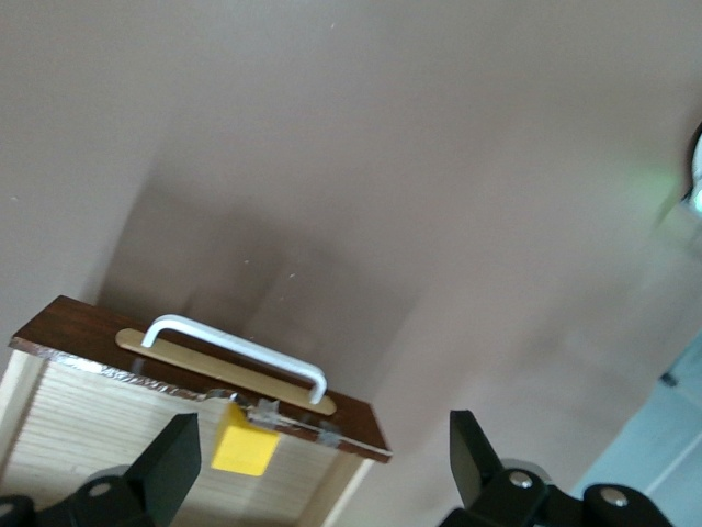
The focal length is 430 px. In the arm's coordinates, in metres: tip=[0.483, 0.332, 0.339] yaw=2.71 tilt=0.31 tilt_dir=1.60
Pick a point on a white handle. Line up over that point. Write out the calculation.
White handle: pixel (177, 323)
Where the gripper would land: (297, 203)
Error right in the image ~ -0.107 m
Error up in the image ~ -0.058 m
Image right, in the arm's axes = (cos(yaw), sin(yaw)) = (cos(2.71), sin(2.71)) = (-0.908, 0.418)
Image up, in the arm's axes = (-sin(yaw), cos(yaw)) = (-0.418, -0.908)
Move = error right * image right + error up * image up = -0.107 * (-0.908, 0.418) + (-0.058) * (-0.418, -0.908) = (0.121, 0.008) m
Target = tip + move = (0.483, 0.332) + (0.121, 0.008) = (0.604, 0.340) m
Distance to move = sqrt(0.121**2 + 0.008**2) = 0.121 m
Lined up to begin with (within 0.02 m)? 0.121 >= 0.02, so no
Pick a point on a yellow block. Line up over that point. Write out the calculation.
Yellow block: pixel (245, 447)
Where the gripper would land: (297, 203)
Error right in the image ~ -0.062 m
Error up in the image ~ -0.176 m
Image right, in the arm's axes = (cos(yaw), sin(yaw)) = (cos(2.71), sin(2.71)) = (-0.908, 0.418)
Image up, in the arm's axes = (-sin(yaw), cos(yaw)) = (-0.418, -0.908)
Move = error right * image right + error up * image up = -0.062 * (-0.908, 0.418) + (-0.176) * (-0.418, -0.908) = (0.130, 0.134) m
Target = tip + move = (0.483, 0.332) + (0.130, 0.134) = (0.613, 0.466) m
Distance to move = sqrt(0.130**2 + 0.134**2) = 0.187 m
Lined up to begin with (within 0.02 m)? 0.187 >= 0.02, so no
